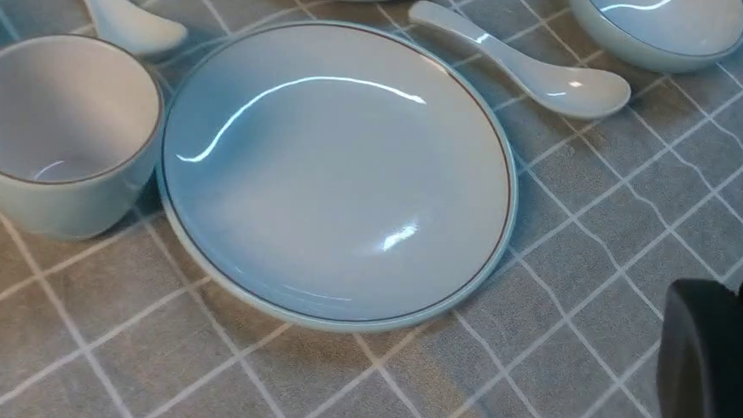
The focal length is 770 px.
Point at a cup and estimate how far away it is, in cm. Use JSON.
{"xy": [56, 101], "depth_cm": 33.1}
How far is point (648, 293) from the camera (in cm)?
41.6
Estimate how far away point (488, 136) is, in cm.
42.6
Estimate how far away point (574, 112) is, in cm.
46.7
